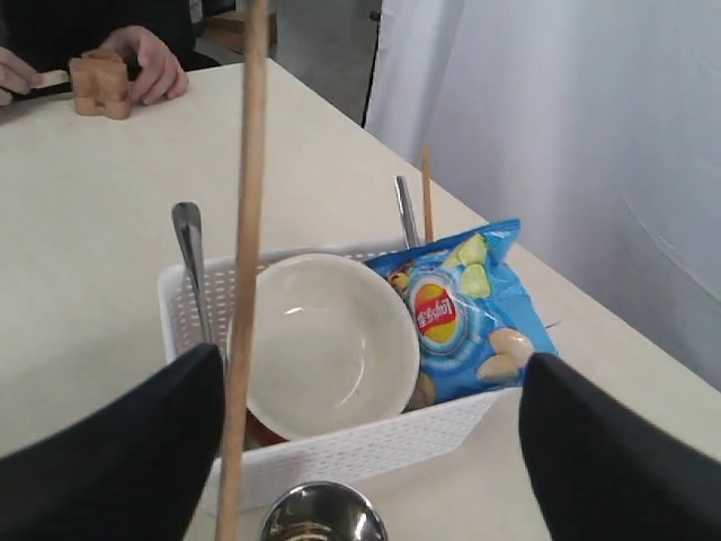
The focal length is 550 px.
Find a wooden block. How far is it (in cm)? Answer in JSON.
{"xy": [107, 85], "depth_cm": 62.8}
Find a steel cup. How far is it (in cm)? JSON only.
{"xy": [323, 519], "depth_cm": 32.0}
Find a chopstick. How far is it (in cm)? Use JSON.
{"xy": [426, 191], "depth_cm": 59.1}
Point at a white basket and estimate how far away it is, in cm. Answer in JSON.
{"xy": [337, 451], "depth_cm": 33.3}
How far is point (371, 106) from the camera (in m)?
0.993
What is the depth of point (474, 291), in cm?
36.0
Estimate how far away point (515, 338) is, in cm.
33.7
